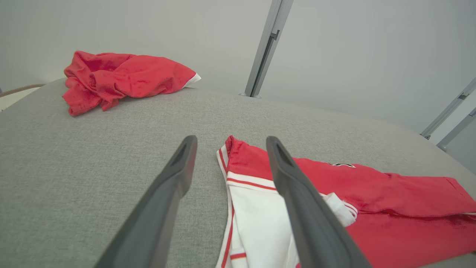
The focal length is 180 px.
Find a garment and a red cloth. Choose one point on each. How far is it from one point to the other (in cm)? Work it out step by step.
Garment: at (412, 230), depth ≈ 22.9 cm
Red cloth: at (108, 76), depth ≈ 30.3 cm
Gap in the image plane ≈ 50.2 cm
Depth gap = 30.3 − 22.9 = 7.4 cm
Straight-line distance = √(gap in the image plane² + depth gap²) = √(50.2² + 7.4²) = 50.7 cm
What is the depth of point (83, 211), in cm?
17.5
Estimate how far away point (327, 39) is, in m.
0.676
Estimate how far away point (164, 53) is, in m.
0.658
